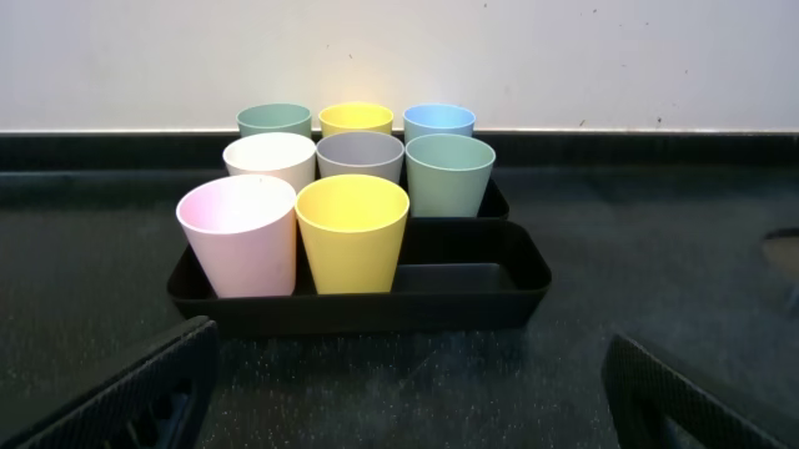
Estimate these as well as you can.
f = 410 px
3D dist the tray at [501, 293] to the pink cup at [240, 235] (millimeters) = 167
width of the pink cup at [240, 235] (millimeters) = 66
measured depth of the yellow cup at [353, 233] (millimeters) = 239
